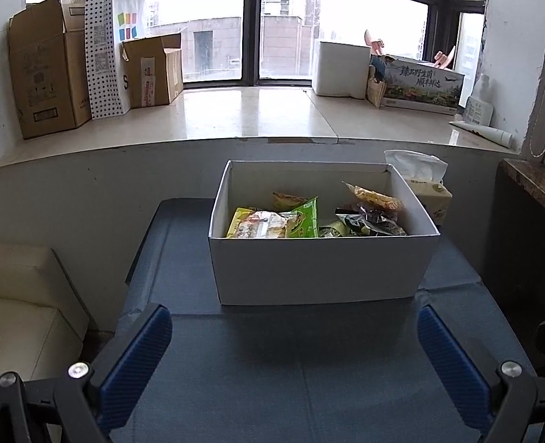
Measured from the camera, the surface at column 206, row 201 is 61.8 centimetres away.
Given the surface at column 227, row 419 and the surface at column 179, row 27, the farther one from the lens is the surface at column 179, row 27.
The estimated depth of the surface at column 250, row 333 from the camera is 36.5 centimetres.
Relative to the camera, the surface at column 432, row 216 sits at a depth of 53.1 centimetres.
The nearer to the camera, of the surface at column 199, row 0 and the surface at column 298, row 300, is the surface at column 298, row 300.
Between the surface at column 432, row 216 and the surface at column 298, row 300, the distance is 33.4 centimetres.
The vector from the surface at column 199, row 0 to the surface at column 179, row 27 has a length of 12.6 centimetres.
